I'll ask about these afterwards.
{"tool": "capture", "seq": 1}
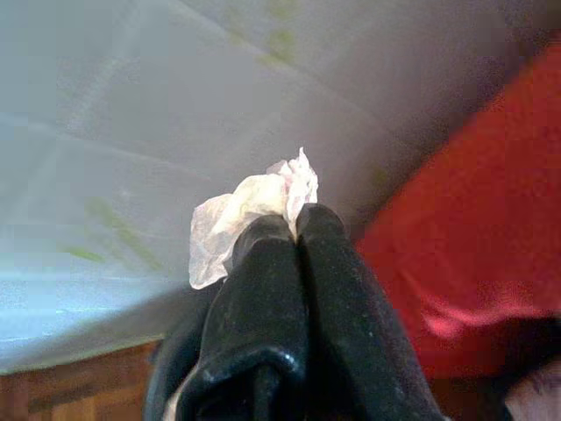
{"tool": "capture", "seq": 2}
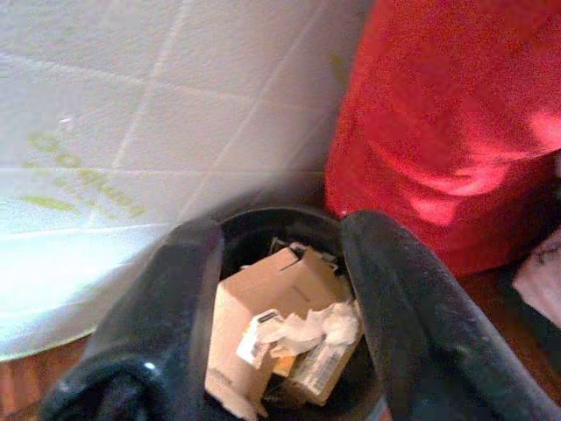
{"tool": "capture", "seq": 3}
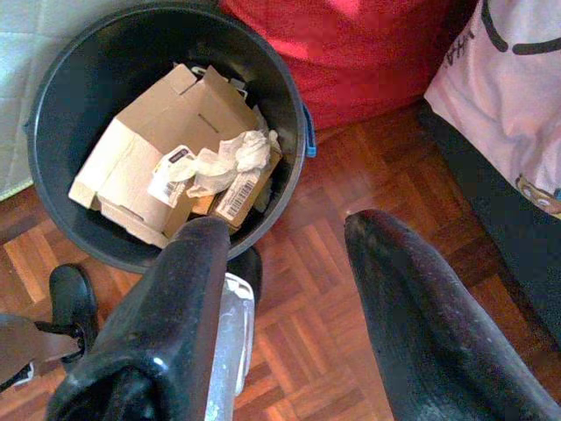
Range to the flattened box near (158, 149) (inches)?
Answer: 17.8 inches from the camera.
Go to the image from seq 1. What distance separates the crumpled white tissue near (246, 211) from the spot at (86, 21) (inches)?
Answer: My estimate is 4.2 inches.
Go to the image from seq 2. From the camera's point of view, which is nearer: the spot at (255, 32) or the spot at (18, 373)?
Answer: It looks like the spot at (255, 32) is nearer.
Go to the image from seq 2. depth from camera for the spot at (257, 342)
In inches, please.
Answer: It's about 18.1 inches away.
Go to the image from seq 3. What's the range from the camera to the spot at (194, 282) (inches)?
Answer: It's about 2.6 inches away.
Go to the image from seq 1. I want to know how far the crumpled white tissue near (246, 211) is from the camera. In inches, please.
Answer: I'd estimate 4.0 inches.
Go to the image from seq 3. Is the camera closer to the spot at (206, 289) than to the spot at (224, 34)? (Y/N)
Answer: Y
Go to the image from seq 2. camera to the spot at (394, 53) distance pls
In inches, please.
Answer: I'd say 7.8 inches.
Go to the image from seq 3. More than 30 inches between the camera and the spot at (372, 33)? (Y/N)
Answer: N
